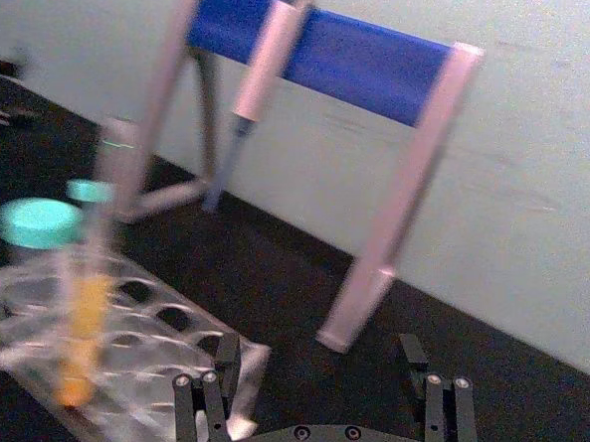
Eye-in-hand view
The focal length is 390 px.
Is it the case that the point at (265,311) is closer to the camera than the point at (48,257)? no
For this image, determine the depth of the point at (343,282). around 46.1 cm
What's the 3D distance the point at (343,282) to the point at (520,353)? around 21.0 cm
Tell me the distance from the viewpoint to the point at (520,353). around 42.6 cm
